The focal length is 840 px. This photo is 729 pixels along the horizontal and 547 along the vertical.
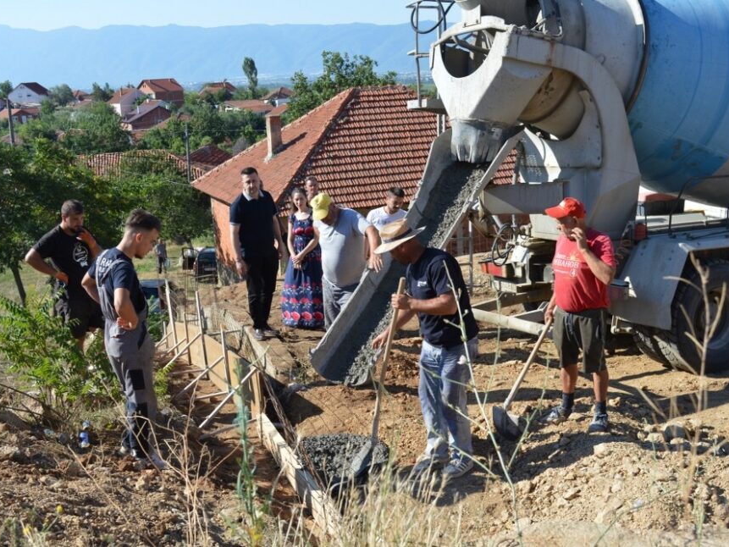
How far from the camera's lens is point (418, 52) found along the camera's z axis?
717 centimetres

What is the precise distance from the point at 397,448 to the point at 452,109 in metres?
2.88

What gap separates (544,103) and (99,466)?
434 centimetres

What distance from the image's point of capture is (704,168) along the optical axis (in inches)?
292

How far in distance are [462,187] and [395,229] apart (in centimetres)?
217

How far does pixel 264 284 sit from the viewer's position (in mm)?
7823

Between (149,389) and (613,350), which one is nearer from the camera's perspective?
(149,389)

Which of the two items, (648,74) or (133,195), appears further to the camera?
(133,195)

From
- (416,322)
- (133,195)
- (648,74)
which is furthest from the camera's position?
(133,195)

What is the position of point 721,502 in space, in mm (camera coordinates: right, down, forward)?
(1833, 1175, 4324)

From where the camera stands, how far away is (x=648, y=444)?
529cm

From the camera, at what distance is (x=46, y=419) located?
5.77m

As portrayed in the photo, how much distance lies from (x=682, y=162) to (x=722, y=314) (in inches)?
53.4

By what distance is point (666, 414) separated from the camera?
6.10 meters

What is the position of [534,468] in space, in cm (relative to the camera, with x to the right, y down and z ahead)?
(105, 120, 520)

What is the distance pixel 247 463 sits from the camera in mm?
2815

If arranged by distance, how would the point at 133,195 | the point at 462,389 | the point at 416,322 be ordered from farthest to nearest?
the point at 133,195 > the point at 416,322 > the point at 462,389

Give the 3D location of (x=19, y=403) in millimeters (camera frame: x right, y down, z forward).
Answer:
(-2457, 924, 6006)

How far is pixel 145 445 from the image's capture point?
524cm

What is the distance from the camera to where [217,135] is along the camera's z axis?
63.2 meters

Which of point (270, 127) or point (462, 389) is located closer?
point (462, 389)

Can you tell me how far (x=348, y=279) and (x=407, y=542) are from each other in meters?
4.15

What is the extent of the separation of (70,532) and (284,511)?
134 cm
